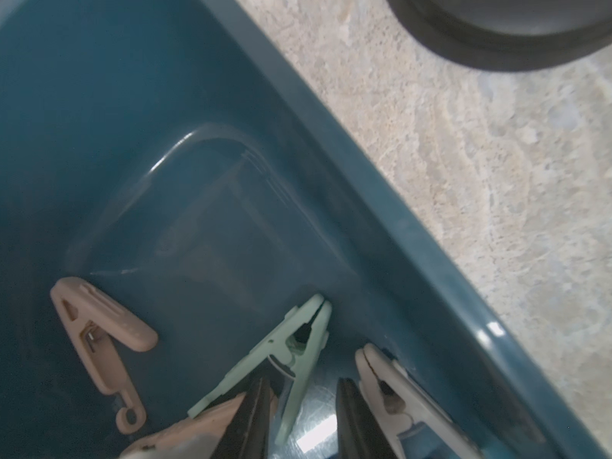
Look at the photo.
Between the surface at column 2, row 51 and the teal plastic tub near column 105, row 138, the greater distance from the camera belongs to the teal plastic tub near column 105, row 138.
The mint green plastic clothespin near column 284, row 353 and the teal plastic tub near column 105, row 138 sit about 4.4 inches from each other.
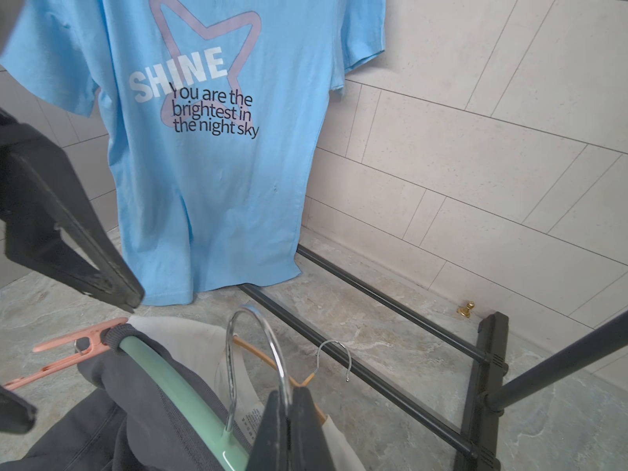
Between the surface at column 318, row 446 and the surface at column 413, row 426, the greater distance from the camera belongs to the surface at column 413, row 426.
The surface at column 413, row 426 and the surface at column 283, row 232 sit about 15.3 inches from each other.
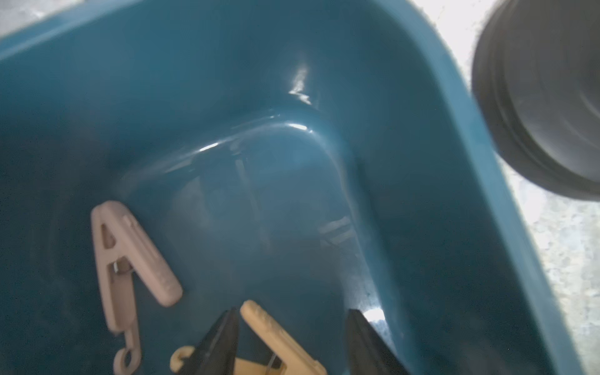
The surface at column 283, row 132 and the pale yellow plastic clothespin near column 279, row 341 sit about 3.7 inches from each other.
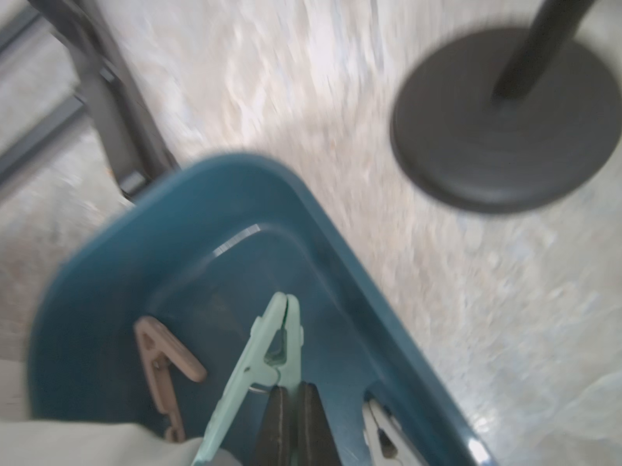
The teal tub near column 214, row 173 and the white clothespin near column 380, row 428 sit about 5.8 inches from each other.
